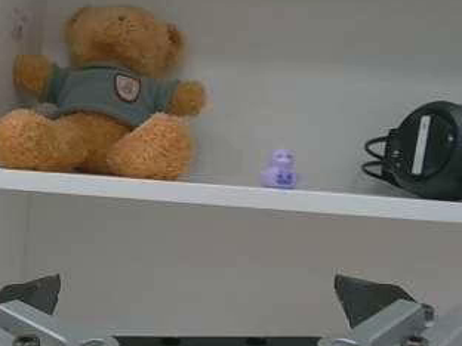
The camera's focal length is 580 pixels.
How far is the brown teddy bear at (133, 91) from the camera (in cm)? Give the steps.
Real size ≈ 21.9 cm
Edges: (16, 83), (205, 97)
Apparent size = √((205 − 16)² + (97 − 83)²) = 190 px
Distance from the camera = focal length × real size ÷ apparent size = 580 × 21.9 ÷ 190 = 66.9 cm
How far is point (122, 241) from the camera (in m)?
0.761
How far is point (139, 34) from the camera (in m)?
0.664
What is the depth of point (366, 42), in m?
0.756
